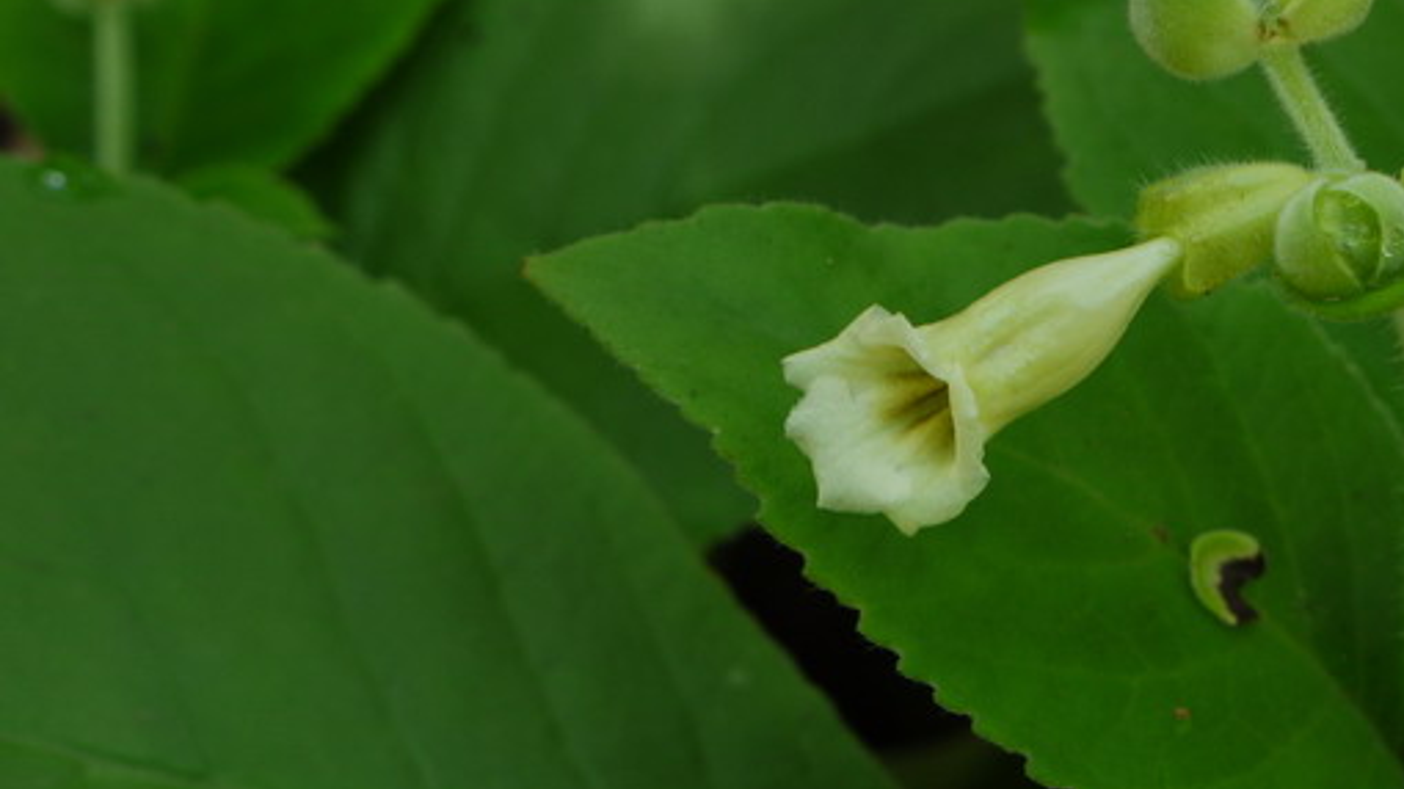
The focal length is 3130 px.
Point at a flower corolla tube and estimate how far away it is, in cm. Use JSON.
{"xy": [955, 382], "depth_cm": 20.5}
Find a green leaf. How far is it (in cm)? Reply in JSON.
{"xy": [1088, 539], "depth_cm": 23.7}
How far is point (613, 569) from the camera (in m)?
0.276
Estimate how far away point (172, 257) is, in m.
0.270
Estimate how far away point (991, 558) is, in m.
0.231
